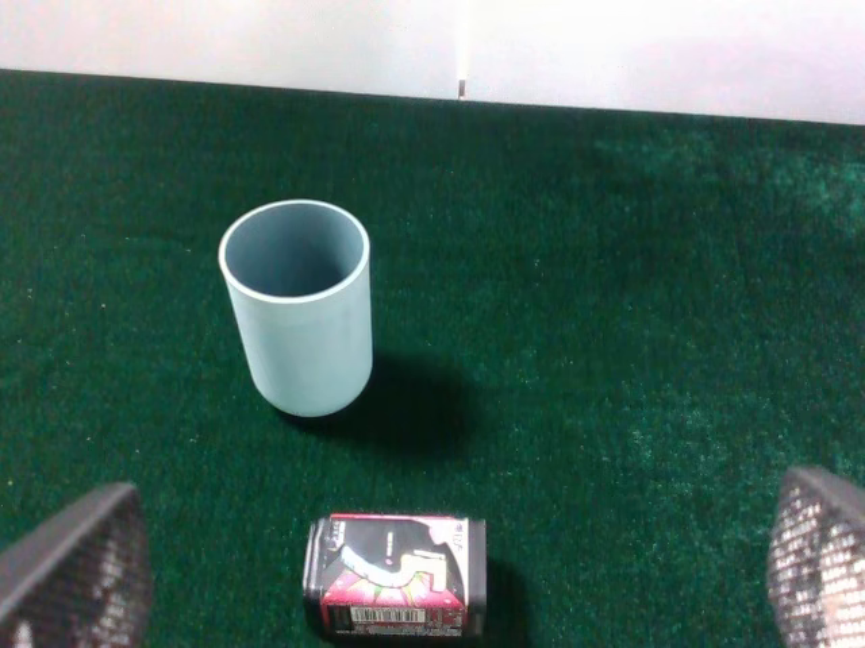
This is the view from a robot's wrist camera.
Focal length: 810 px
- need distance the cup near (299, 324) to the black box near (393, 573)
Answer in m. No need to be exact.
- I'd say 0.12 meters.
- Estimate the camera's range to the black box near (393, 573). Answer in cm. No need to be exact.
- The black box near (393, 573) sits about 35 centimeters away.
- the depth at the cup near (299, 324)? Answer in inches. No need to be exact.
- It's 15 inches away.
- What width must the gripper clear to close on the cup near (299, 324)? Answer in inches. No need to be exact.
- It measures about 3 inches.
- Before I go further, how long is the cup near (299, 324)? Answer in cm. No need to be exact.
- 11 centimeters end to end.
